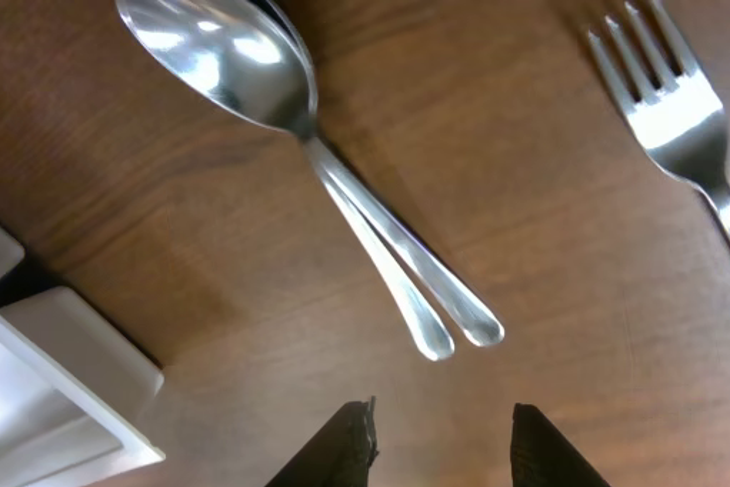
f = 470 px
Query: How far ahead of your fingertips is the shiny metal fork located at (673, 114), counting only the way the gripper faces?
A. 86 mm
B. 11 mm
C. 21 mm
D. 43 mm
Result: A
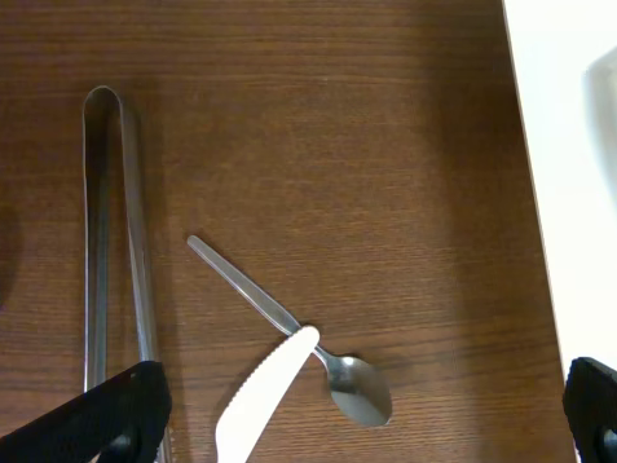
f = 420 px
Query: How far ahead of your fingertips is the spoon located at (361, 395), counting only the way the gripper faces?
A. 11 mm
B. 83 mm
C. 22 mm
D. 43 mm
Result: B
